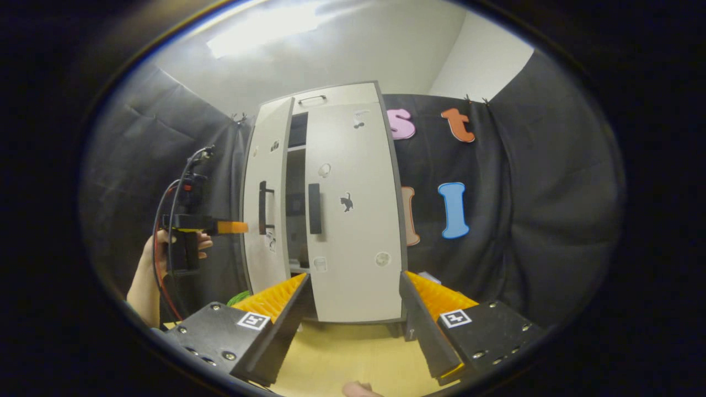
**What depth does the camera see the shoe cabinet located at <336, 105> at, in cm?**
Approximately 56.4 centimeters.

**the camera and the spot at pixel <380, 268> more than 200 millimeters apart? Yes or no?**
yes

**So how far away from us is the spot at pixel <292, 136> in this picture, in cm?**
About 74.2 centimeters from the camera.

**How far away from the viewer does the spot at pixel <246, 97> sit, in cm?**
Approximately 146.6 centimeters.

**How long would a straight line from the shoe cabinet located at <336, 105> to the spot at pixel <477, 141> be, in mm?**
Close to 838 millimeters.

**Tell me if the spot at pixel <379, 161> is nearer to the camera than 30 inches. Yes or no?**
yes

